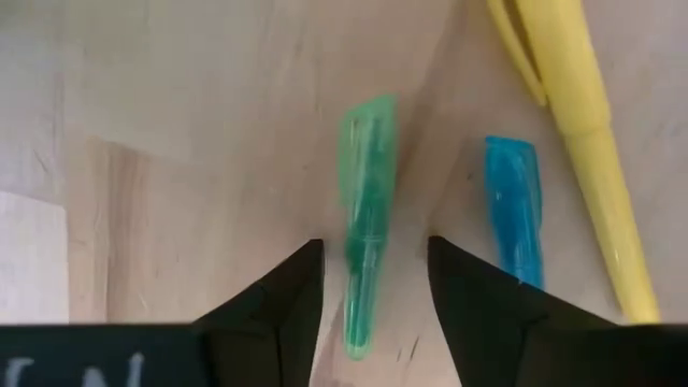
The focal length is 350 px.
> Which direction in the picture, left or right, would the yellow marker near (586,140) travel if it were pushed directly toward the gripper?
[a] left
[b] right
a
> Would the NumPy slice img[:, :img.shape[1] // 2] include the yellow marker near (586,140)?
[a] yes
[b] no
b
> If the column index for the green marker near (363,219) were accidentally copied from the blue marker near (512,219), would it be too small or too large, with columns numbered left to right?
[a] too large
[b] too small
a
> To put the blue marker near (512,219) dead centre, is aiming the camera a bit more to the left the correct fix?
[a] yes
[b] no
b
> When a scanner sweeps this picture from top to bottom, does it reach the green marker near (363,219) earlier than the yellow marker near (586,140)?
[a] yes
[b] no
b
